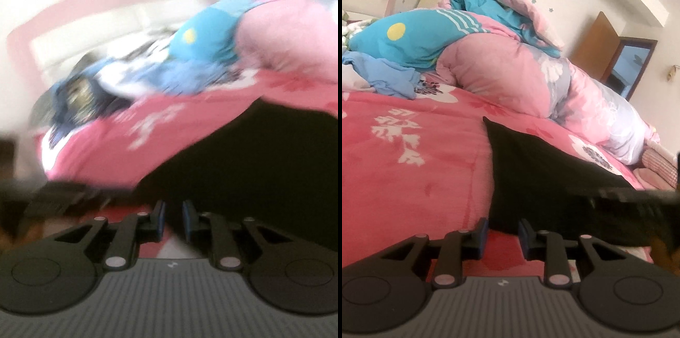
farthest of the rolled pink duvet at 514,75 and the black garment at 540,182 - the rolled pink duvet
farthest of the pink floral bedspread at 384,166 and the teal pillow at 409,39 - the teal pillow
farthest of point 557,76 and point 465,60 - point 557,76
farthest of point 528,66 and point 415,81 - point 528,66
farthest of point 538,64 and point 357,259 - point 538,64
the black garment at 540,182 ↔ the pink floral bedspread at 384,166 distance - 199 mm
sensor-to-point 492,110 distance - 530 mm
